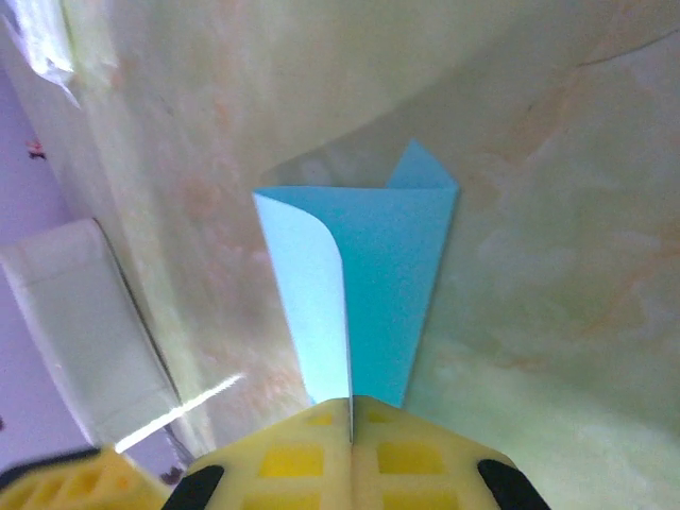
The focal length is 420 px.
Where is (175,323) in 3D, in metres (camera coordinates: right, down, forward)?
(-0.138, 0.056, 0.342)

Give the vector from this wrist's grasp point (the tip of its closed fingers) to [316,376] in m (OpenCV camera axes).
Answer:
(-0.013, 0.014, 0.079)

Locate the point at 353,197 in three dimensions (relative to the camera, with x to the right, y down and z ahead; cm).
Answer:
(0.3, -1.6, 11.4)

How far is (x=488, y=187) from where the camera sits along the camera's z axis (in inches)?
3.29

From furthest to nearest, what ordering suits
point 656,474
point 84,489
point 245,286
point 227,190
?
point 245,286 > point 227,190 > point 84,489 > point 656,474

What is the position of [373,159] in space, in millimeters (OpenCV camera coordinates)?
(8, -24, 105)

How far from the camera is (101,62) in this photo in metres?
0.238

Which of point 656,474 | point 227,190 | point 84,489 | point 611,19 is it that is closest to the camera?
point 611,19

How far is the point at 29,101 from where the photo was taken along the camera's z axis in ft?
1.637

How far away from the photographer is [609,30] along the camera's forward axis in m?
0.060

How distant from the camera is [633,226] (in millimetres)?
67

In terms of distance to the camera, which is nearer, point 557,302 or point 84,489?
point 557,302

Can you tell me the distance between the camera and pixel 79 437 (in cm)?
64.1

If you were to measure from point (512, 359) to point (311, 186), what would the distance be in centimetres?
7.4

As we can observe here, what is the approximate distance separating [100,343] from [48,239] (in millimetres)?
120

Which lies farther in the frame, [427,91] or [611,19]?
[427,91]

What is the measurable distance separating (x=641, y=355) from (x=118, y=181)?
1.097 feet

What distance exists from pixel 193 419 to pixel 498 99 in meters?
0.468

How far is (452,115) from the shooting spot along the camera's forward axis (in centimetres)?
8.4

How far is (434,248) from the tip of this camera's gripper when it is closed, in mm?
44

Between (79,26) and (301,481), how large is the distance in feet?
0.961

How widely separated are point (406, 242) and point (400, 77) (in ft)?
0.127

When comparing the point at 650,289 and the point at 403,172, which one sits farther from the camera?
the point at 403,172

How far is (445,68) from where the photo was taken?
0.081 m

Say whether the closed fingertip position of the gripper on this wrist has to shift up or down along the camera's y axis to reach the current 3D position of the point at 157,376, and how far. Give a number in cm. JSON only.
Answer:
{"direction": "down", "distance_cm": 9.8}

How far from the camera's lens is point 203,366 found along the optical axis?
1.064ft

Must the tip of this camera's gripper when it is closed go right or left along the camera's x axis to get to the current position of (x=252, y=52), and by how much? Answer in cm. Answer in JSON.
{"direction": "left", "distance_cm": 3.0}
